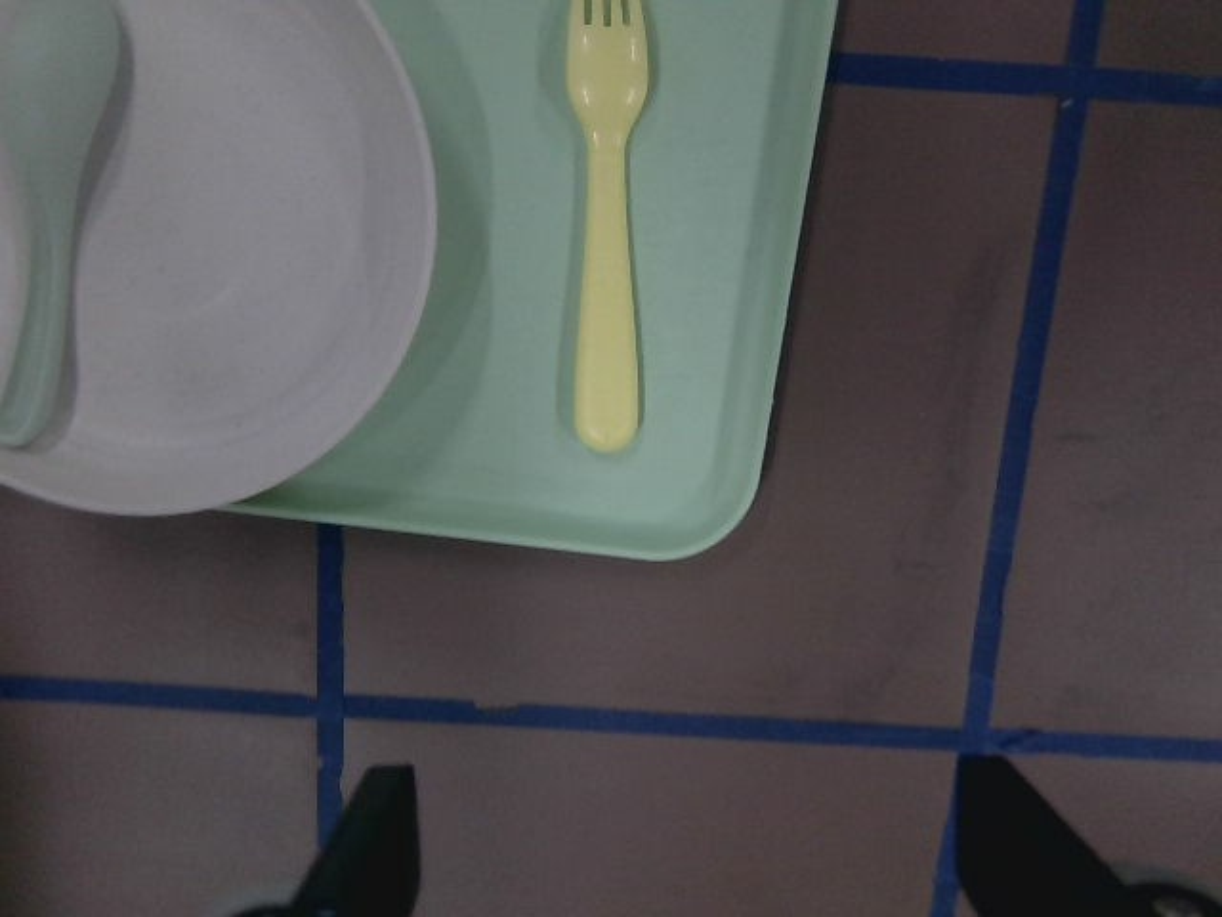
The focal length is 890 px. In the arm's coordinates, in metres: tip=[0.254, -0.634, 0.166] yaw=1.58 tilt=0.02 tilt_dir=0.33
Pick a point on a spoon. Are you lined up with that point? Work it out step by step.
Spoon: at (58, 42)
Where the gripper would land: (649, 567)
Error right in the picture: about -0.179 m
Error up in the picture: about 0.177 m
Picture right, in the arm's axes = (cos(yaw), sin(yaw)) = (cos(1.58), sin(1.58)) = (-0.009, 1.000)
Picture up, in the arm's axes = (-sin(yaw), cos(yaw)) = (-1.000, -0.009)
Move = error right * picture right + error up * picture up = -0.179 * (-0.009, 1.000) + 0.177 * (-1.000, -0.009) = (-0.175, -0.181) m
New position = tip + move = (0.254, -0.634) + (-0.175, -0.181) = (0.079, -0.815) m
Length of the move = sqrt((-0.175)^2 + (-0.181)^2) = 0.252 m
Lined up (within 0.02 m)? 0.252 >= 0.02, so no
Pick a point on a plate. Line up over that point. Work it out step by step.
Plate: at (260, 228)
Where the gripper would land: (649, 567)
Error right in the picture: about -0.127 m
Error up in the picture: about 0.121 m
Picture right, in the arm's axes = (cos(yaw), sin(yaw)) = (cos(1.58), sin(1.58)) = (-0.009, 1.000)
Picture up, in the arm's axes = (-sin(yaw), cos(yaw)) = (-1.000, -0.009)
Move = error right * picture right + error up * picture up = -0.127 * (-0.009, 1.000) + 0.121 * (-1.000, -0.009) = (-0.120, -0.128) m
New position = tip + move = (0.254, -0.634) + (-0.120, -0.128) = (0.134, -0.762) m
Length of the move = sqrt((-0.120)^2 + (-0.128)^2) = 0.175 m
Lined up before the move (within 0.02 m)? 0.175 >= 0.02, so no
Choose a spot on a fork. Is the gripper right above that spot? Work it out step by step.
Fork: at (608, 52)
Where the gripper would land: (649, 567)
Error right in the picture: about -0.009 m
Error up in the picture: about 0.170 m
Picture right, in the arm's axes = (cos(yaw), sin(yaw)) = (cos(1.58), sin(1.58)) = (-0.009, 1.000)
Picture up, in the arm's axes = (-sin(yaw), cos(yaw)) = (-1.000, -0.009)
Move = error right * picture right + error up * picture up = -0.009 * (-0.009, 1.000) + 0.170 * (-1.000, -0.009) = (-0.170, -0.011) m
New position = tip + move = (0.254, -0.634) + (-0.170, -0.011) = (0.084, -0.645) m
Length of the move = sqrt((-0.170)^2 + (-0.011)^2) = 0.170 m
Lined up (within 0.02 m)? 0.170 >= 0.02, so no
